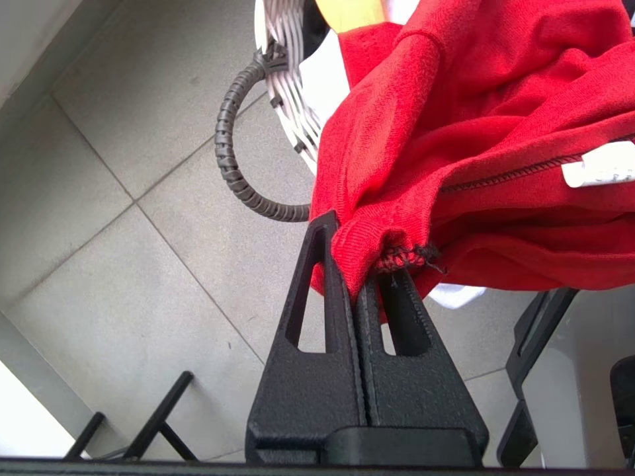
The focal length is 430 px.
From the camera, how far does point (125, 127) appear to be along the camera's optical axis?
2.405ft

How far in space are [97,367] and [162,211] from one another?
530 millimetres

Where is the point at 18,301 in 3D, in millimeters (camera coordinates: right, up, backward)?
(-732, -154, -1024)

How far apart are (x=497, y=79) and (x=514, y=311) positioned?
586mm

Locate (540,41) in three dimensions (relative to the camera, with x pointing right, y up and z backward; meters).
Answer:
(0.095, 0.084, -0.188)

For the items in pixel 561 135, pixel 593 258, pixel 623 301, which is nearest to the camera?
pixel 561 135

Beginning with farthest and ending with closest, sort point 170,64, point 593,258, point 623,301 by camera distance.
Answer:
point 170,64, point 623,301, point 593,258

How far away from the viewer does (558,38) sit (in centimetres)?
18.7

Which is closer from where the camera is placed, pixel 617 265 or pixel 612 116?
pixel 612 116

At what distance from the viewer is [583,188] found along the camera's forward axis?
15.3cm

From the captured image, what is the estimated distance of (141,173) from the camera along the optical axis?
0.767m

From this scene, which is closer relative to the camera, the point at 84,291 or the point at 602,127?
the point at 602,127

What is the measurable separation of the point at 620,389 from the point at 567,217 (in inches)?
13.78

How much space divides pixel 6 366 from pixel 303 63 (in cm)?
112.7

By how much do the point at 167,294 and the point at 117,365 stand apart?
299 mm

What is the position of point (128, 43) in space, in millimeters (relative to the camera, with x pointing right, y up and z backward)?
(-296, 304, -664)

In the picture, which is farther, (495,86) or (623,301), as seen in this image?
(623,301)

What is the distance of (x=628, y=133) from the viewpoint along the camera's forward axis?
5.90 inches

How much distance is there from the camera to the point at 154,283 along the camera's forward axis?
885 mm

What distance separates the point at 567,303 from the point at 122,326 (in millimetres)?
893

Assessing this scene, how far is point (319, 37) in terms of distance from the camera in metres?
0.324

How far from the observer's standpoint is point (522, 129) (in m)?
0.159

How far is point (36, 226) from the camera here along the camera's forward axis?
0.888 meters
